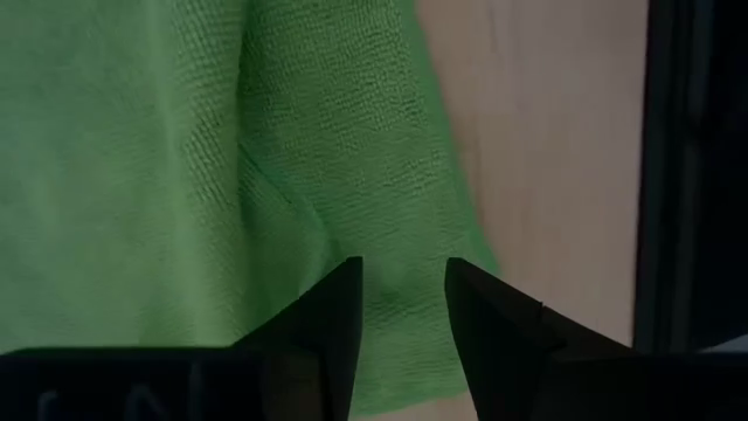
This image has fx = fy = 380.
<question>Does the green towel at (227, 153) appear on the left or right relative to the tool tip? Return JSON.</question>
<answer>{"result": "left"}</answer>
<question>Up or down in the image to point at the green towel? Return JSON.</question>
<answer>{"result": "up"}</answer>
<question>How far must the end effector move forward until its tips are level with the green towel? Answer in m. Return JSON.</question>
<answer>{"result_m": 0.016}</answer>
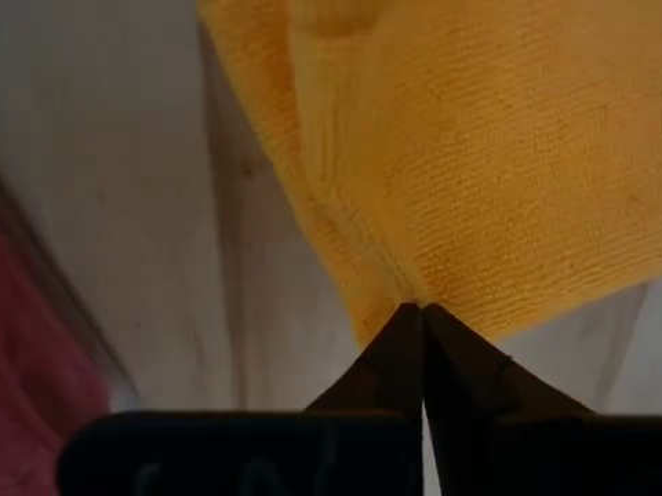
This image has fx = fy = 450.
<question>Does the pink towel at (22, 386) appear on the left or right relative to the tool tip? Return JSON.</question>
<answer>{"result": "left"}</answer>
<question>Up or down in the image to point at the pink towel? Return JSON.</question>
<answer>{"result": "down"}</answer>
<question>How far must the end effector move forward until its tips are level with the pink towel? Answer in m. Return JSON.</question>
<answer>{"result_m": 0.006}</answer>
